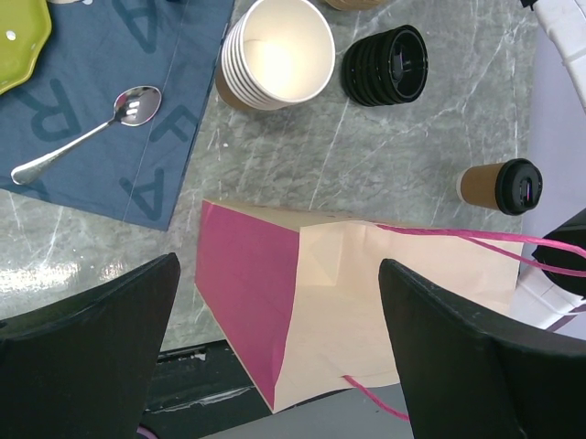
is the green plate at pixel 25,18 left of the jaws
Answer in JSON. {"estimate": true}
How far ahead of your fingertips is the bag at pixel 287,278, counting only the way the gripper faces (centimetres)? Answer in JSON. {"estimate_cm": 3}
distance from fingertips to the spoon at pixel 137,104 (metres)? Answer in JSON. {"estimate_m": 0.32}
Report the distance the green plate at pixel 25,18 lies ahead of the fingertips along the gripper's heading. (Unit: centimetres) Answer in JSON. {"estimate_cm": 28}
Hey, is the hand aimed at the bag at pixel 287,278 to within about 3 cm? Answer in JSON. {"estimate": false}
